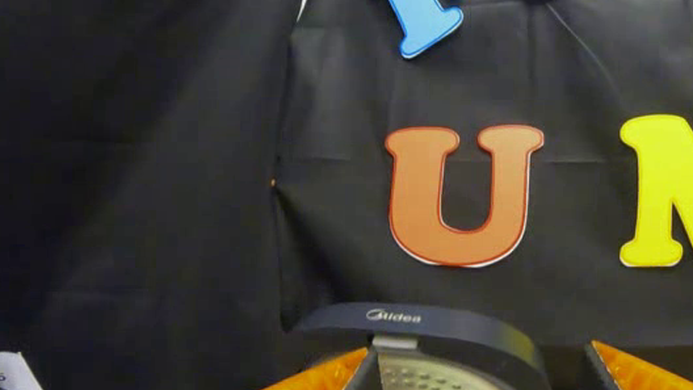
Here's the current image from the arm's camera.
Operator: Which is closest to the camera between pixel (324, 150) and pixel (673, 243)?
Robot: pixel (673, 243)
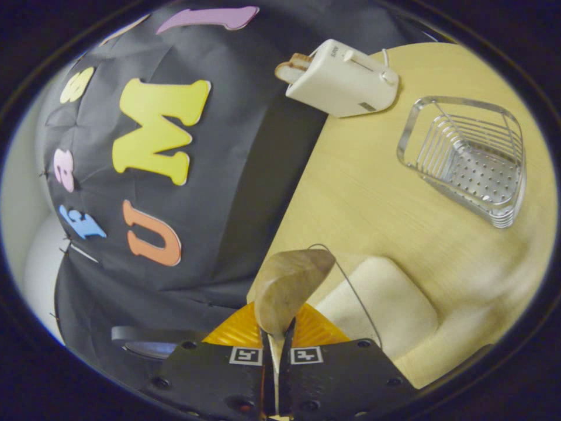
Operator: Which is closest to the camera between pixel (259, 202) and pixel (371, 127)?
Robot: pixel (371, 127)
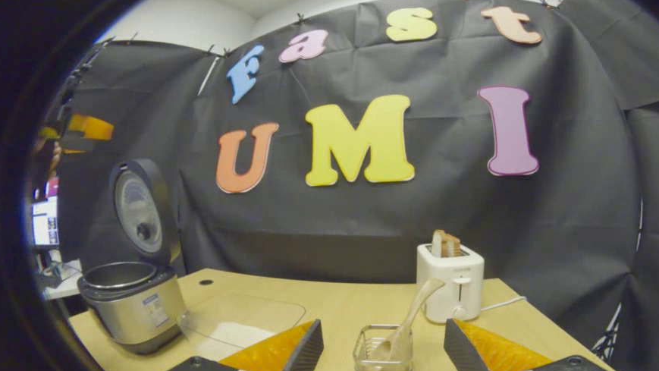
Operator: Which is closest to the camera between pixel (518, 202) and pixel (344, 161)?
Robot: pixel (518, 202)
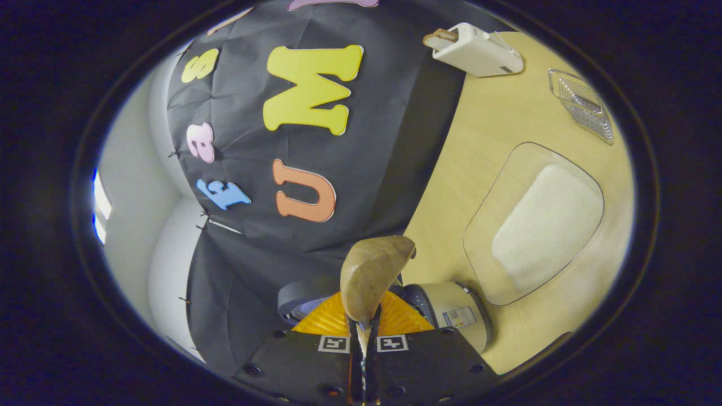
Operator: Which is closest to the camera between pixel (356, 188) and pixel (361, 142)?
Robot: pixel (361, 142)
